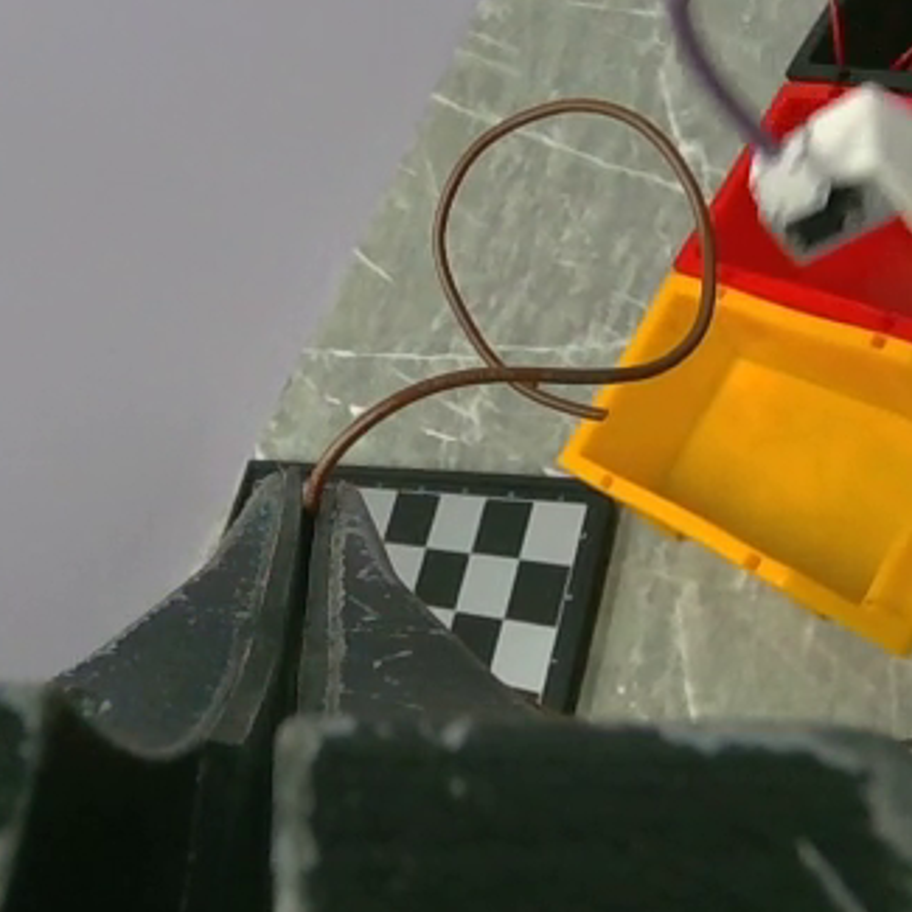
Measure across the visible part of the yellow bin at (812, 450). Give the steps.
Physical size ≈ 11.9 cm
Opposite edges: (732, 562), (863, 333)
Size in pixels = √((863 − 732)² + (562 − 333)²) = 264 px
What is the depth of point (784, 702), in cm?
52.5
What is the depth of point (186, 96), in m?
0.786
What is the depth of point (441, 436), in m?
0.748
